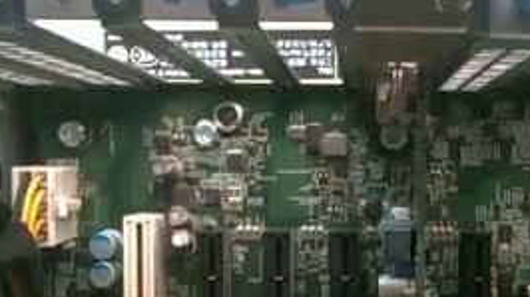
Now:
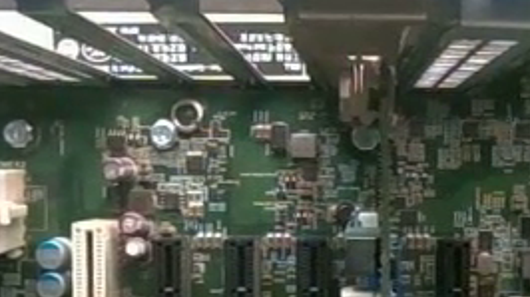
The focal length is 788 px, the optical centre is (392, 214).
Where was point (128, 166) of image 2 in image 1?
[173, 163]
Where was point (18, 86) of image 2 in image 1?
[73, 90]
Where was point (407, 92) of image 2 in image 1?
[434, 95]
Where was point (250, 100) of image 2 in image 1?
[285, 102]
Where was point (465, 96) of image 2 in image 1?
[486, 99]
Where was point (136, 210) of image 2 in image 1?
[181, 204]
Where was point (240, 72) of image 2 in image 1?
[279, 77]
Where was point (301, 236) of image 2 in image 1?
[333, 228]
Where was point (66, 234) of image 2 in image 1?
[117, 226]
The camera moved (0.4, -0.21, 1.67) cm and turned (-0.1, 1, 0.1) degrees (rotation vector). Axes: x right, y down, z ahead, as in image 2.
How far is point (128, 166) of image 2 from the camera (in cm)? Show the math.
Same point in image 1: (173, 163)
Lens distortion: small
Corrected for the turn = (173, 163) rotated by (0.1, -1, -0.1) degrees = (158, 162)
Shift in x = 158 − 128 = 30 px
Pixels from centre = 158 − 392 = -234 px
Depth = (focal length × move right − pixels from centre × move ahead) / shift = (788 × 0.4 − (-234) × 1.67) / 30 = (315.2 − (-390.78)) / 30 = 705.98 / 30 = 23.5 cm
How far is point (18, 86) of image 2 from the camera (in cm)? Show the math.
Same point in image 1: (73, 90)
Lens distortion: small
Corrected for the turn = (73, 90) rotated by (0.1, -1, -0.1) degrees = (57, 88)
Shift in x = 57 − 18 = 39 px
Pixels from centre = 57 − 392 = -335 px
Depth = (focal length × move right − pixels from centre × move ahead) / shift = (788 × 0.4 − (-335) × 1.67) / 39 = (315.2 − (-559.45)) / 39 = 874.65 / 39 = 22.4 cm
